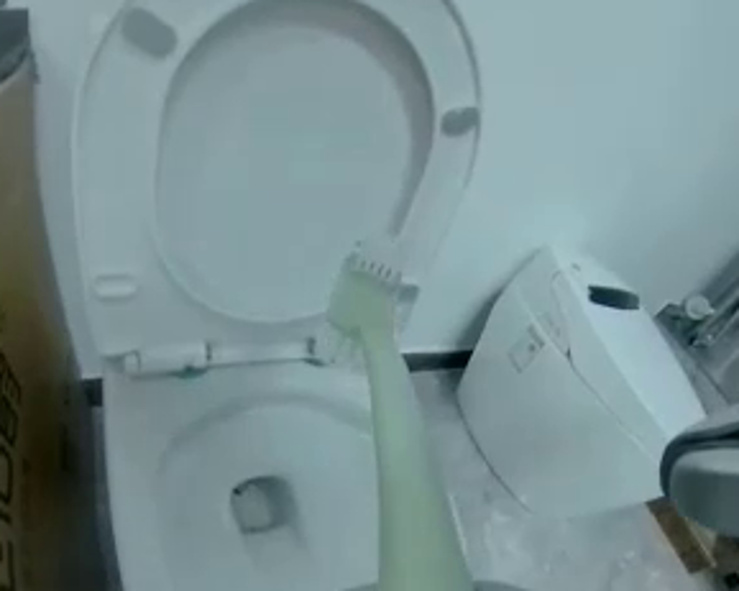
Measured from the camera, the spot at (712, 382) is 1400 millimeters away.
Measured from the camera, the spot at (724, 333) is 1619 millimeters away.
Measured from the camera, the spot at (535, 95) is 652 millimeters away.
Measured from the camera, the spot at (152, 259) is 326 millimeters away.
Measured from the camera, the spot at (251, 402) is 470 millimeters away.
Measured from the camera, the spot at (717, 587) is 773 millimeters away.
